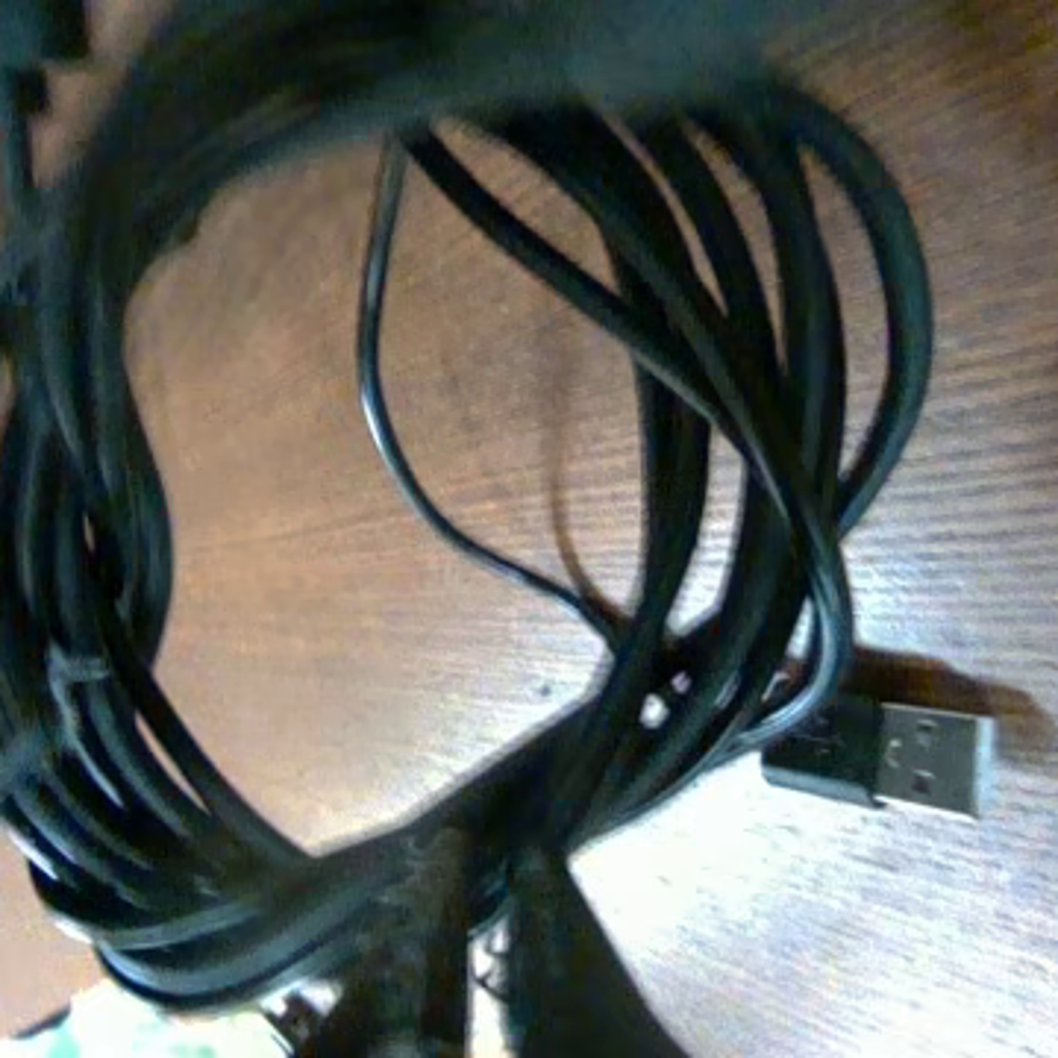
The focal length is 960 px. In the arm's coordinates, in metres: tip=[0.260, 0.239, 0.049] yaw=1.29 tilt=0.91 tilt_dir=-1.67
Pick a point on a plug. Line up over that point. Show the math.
Plug: pixel (877, 753)
Where the gripper would land: (735, 721)
Error right in the image ≈ 0.009 m
Error up in the image ≈ -0.012 m
Image right, in the arm's axes = (cos(yaw), sin(yaw)) = (cos(1.29), sin(1.29)) = (0.277, 0.961)
Image up, in the arm's axes = (-sin(yaw), cos(yaw)) = (-0.961, 0.277)
Move = error right × image right + error up × image up = 0.009 × (0.277, 0.961) + (-0.012) × (-0.961, 0.277) = (0.014, 0.005) m
Goal = tip + move = (0.260, 0.239) + (0.014, 0.005) = (0.274, 0.244) m
Distance to move = √(0.014² + 0.005²) = 0.015 m
Lined up before the move (within 0.02 m)? 0.015 < 0.02, so yes
